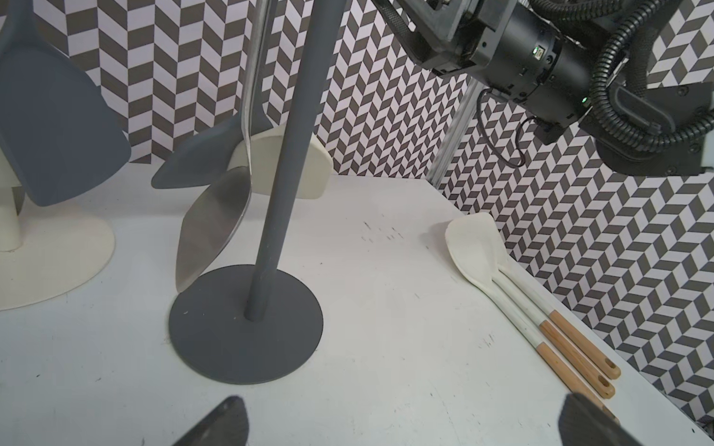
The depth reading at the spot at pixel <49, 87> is 9.3 inches.
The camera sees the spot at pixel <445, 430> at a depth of 12.3 inches.
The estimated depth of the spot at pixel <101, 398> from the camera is 9.7 inches.
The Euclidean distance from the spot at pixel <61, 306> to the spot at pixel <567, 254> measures 30.2 inches.
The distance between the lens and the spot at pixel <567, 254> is 24.9 inches.
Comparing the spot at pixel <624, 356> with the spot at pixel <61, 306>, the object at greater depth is the spot at pixel <624, 356>.
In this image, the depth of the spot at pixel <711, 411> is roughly 18.3 inches.
